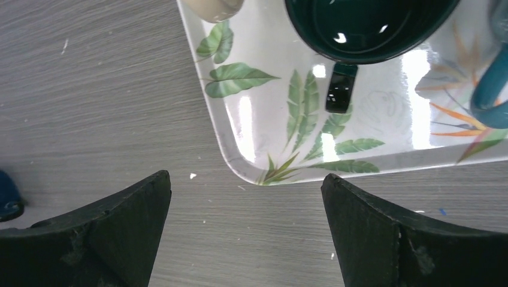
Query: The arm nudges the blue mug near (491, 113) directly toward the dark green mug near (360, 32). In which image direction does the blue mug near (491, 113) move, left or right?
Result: Left.
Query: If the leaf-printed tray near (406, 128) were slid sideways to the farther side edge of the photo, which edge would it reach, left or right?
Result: Left.
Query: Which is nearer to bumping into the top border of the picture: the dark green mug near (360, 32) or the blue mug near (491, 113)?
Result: The dark green mug.
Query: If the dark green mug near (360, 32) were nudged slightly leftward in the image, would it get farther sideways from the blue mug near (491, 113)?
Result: Yes.
